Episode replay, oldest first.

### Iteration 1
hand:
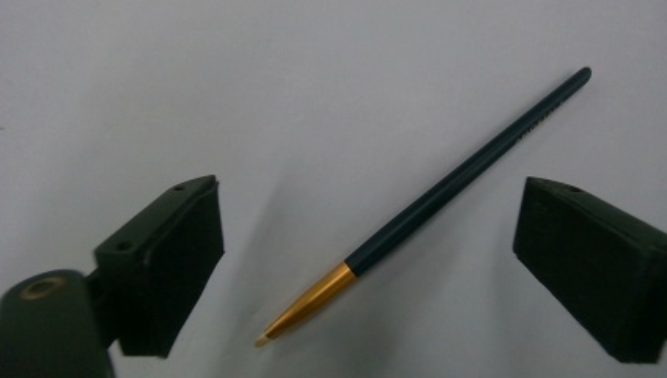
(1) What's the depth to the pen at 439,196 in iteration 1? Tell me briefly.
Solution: About 11.7 cm from the camera.
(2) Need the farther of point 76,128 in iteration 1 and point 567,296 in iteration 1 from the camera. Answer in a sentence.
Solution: It would be point 76,128 in iteration 1.

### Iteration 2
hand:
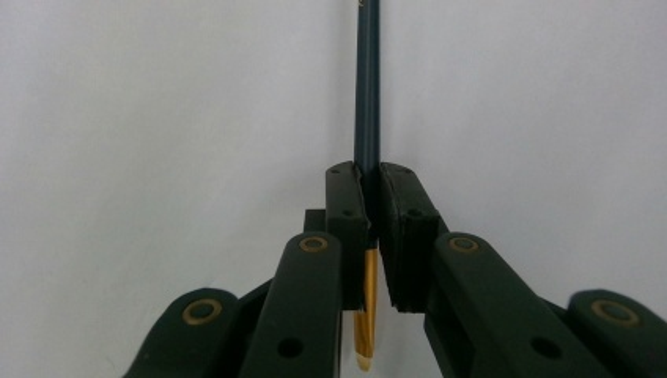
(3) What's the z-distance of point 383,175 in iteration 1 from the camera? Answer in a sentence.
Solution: Point 383,175 in iteration 1 sits about 12.4 cm away.
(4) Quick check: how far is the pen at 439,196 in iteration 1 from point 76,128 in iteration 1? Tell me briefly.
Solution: Roughly 14.2 cm.
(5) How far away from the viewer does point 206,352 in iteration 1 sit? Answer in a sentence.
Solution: That's 12.0 cm.
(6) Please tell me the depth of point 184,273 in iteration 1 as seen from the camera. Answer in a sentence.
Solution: I'd say 7.4 cm.
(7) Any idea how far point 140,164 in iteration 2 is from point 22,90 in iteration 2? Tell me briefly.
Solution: About 5.0 cm.
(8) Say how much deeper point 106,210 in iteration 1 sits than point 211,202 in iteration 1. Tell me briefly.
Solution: Around 4.1 cm deeper.
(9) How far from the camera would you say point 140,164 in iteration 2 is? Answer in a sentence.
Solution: That's 11.9 cm.
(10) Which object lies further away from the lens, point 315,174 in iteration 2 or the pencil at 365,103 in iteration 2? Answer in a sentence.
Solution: I think point 315,174 in iteration 2.
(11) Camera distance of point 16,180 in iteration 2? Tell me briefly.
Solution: Somewhere near 12.2 cm.
